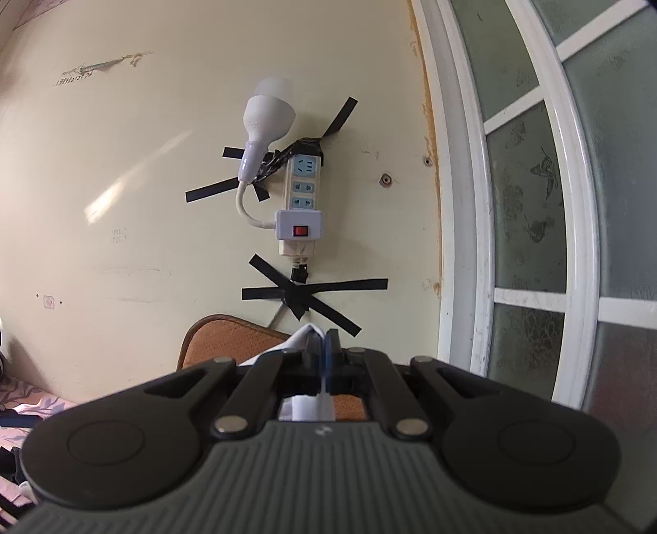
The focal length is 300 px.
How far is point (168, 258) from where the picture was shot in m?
0.42

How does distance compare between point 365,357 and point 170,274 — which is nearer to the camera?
point 365,357

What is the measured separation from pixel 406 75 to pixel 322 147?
0.21m

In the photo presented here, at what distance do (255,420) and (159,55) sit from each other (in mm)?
662

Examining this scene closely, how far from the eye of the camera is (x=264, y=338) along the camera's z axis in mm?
409

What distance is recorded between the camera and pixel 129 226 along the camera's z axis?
414 mm

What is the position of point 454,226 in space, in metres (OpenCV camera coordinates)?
(0.184, -0.073, 0.399)

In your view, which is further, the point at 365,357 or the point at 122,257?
the point at 122,257

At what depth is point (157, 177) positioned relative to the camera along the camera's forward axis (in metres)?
0.42

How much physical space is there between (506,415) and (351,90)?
501 millimetres

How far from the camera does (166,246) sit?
417mm

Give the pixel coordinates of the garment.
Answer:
(306, 331)

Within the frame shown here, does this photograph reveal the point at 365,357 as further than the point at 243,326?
No

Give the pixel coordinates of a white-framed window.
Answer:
[546, 206]

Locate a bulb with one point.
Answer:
(269, 118)

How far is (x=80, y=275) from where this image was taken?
0.40 metres

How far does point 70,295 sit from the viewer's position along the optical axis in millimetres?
401

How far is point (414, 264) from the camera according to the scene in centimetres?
43.0

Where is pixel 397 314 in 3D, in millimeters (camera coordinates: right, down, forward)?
(107, 50, 428)

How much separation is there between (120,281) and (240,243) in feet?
0.68
